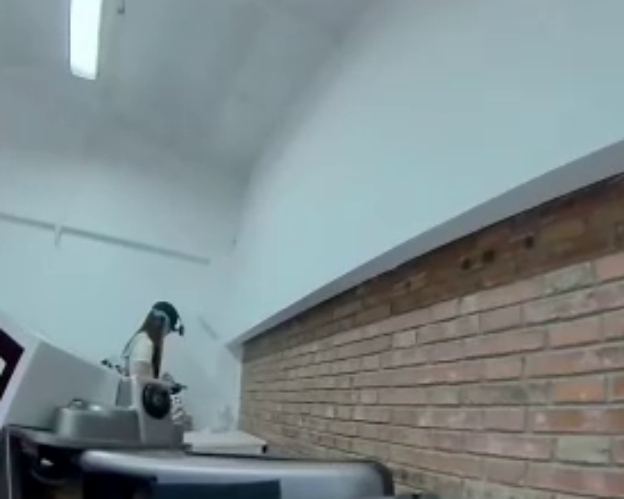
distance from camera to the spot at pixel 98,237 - 2.89 m
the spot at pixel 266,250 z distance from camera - 2.27 m
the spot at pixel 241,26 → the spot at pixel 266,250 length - 1.58 m
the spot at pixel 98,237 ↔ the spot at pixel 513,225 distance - 3.12 m
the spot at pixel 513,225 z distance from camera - 0.77 m
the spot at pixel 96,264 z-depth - 2.81 m
